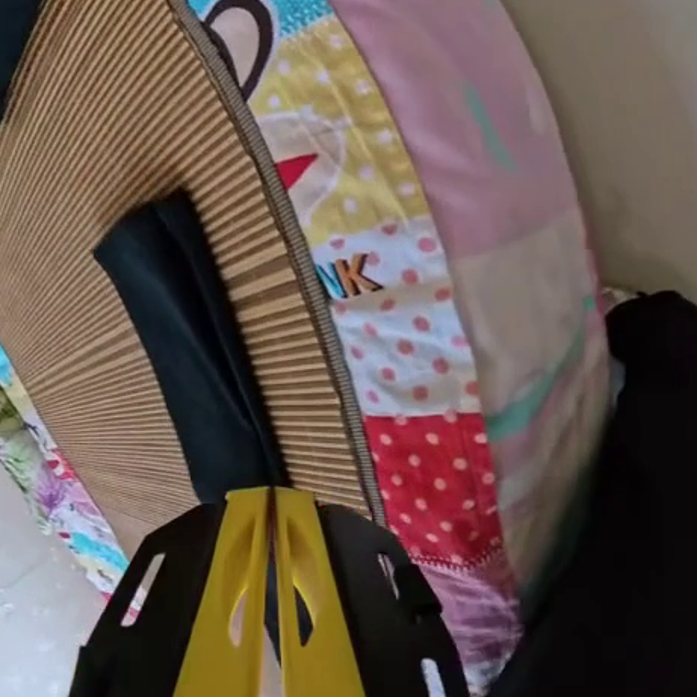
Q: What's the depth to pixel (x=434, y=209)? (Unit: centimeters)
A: Depth: 26.0 centimeters.
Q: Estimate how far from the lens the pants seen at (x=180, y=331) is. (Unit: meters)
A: I'd say 0.371 meters.
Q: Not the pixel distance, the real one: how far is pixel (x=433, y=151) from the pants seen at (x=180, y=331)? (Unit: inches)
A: Looks like 9.9 inches.
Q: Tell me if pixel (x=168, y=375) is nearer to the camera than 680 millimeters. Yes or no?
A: Yes
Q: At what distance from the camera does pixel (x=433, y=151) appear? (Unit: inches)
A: Looks like 10.1 inches.
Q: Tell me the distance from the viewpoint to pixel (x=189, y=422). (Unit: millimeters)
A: Somewhere near 422 millimeters.
